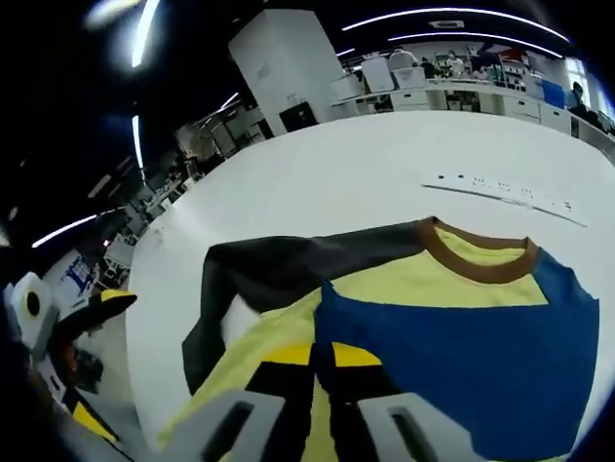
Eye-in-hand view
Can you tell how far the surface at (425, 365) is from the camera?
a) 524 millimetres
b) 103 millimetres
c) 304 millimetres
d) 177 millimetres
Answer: b) 103 millimetres
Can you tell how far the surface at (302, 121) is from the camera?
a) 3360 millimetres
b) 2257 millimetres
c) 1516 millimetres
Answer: b) 2257 millimetres
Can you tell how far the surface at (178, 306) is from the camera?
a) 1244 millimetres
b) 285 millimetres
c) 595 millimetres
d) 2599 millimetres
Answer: b) 285 millimetres
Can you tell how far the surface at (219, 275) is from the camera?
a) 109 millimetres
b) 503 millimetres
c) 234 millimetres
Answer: c) 234 millimetres
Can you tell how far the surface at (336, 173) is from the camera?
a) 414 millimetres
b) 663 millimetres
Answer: a) 414 millimetres
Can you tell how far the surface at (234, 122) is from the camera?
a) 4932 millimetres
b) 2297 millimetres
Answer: a) 4932 millimetres
